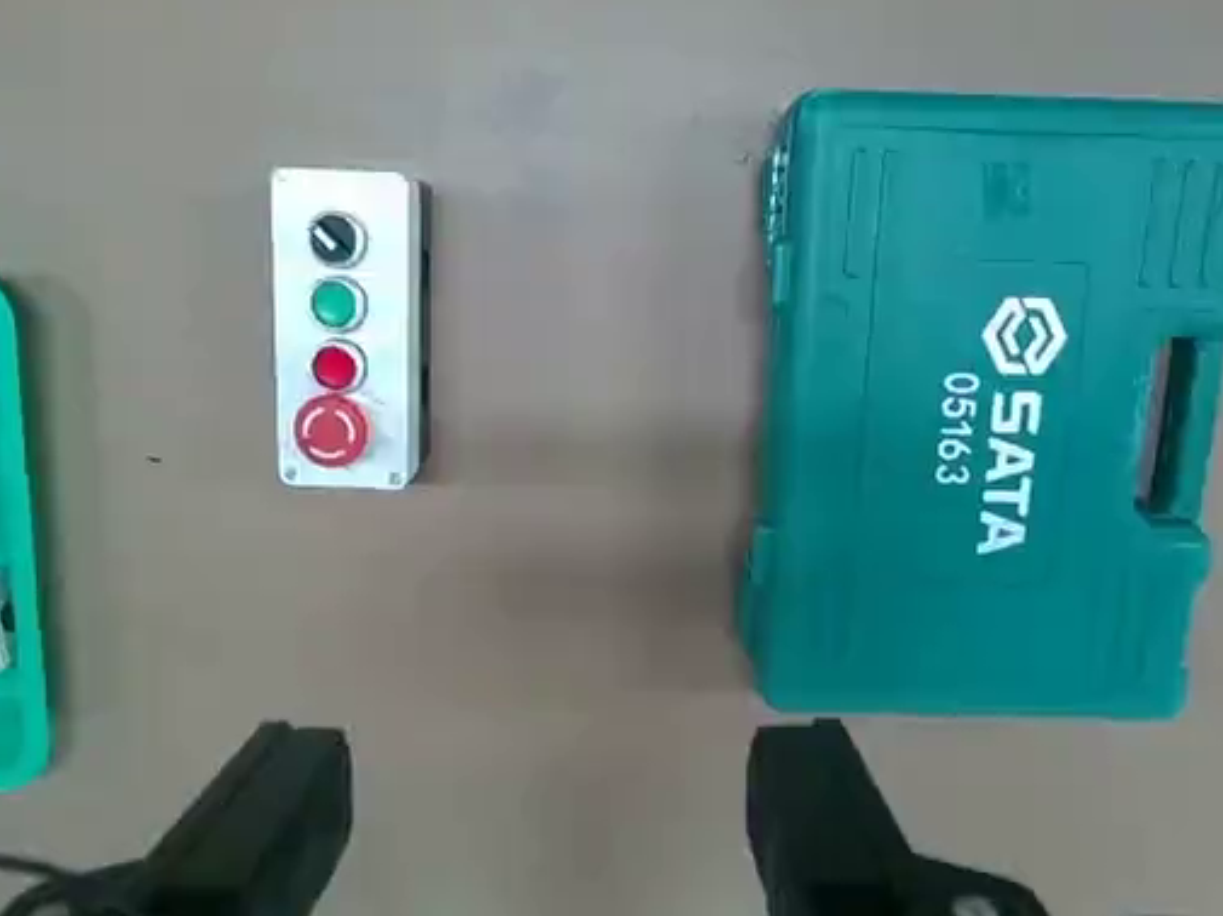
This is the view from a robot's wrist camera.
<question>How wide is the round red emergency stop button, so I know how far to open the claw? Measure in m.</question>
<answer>~0.039 meters</answer>
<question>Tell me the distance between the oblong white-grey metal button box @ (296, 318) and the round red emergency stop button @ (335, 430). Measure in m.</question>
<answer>~0.063 meters</answer>
